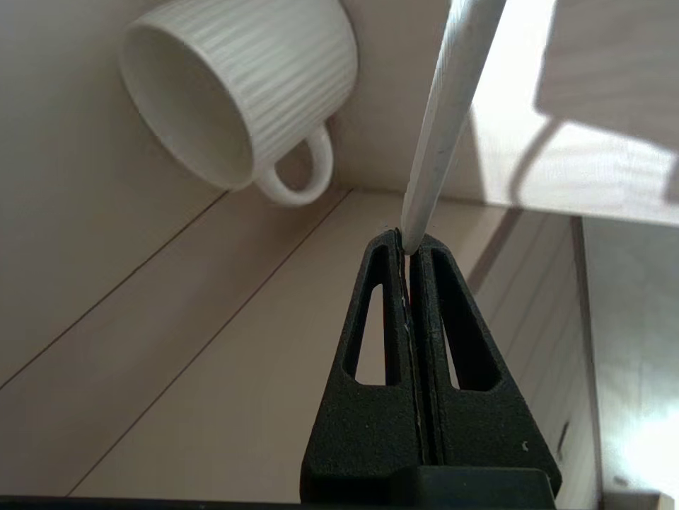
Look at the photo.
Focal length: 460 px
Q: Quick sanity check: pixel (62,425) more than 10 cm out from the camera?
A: yes
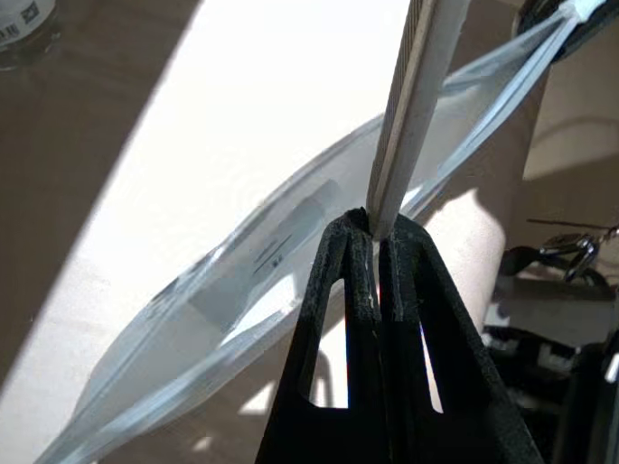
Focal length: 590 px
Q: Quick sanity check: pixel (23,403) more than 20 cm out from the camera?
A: yes
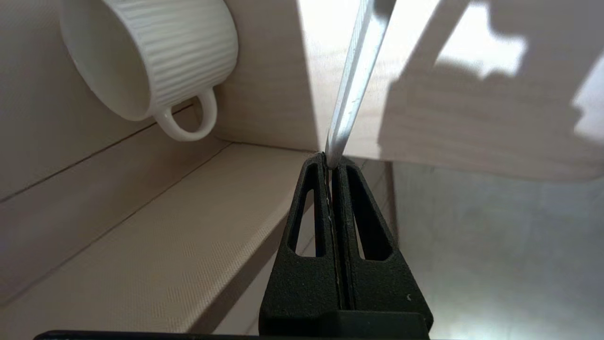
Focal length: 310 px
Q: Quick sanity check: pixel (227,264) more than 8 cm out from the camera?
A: yes
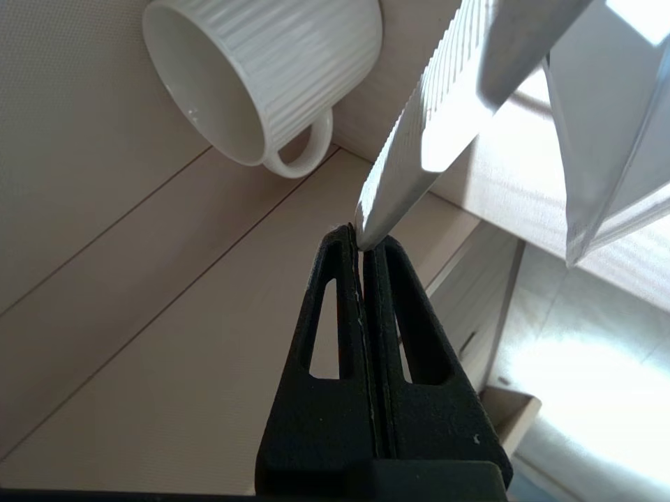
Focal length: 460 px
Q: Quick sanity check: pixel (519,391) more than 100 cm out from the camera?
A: yes
